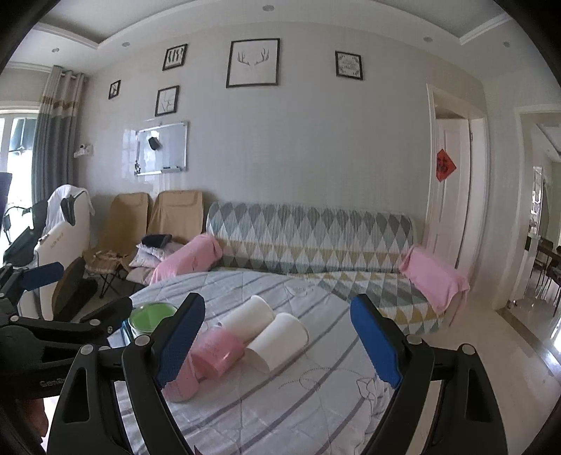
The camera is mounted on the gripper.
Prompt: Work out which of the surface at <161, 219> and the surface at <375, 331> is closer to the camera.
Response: surface at <375, 331>

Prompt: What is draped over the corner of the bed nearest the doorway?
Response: A pink cloth is draped over that corner of the bed.

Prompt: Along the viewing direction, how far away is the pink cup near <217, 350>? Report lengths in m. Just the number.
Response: 0.27

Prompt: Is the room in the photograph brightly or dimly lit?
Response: Brightly

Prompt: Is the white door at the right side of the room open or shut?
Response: Open

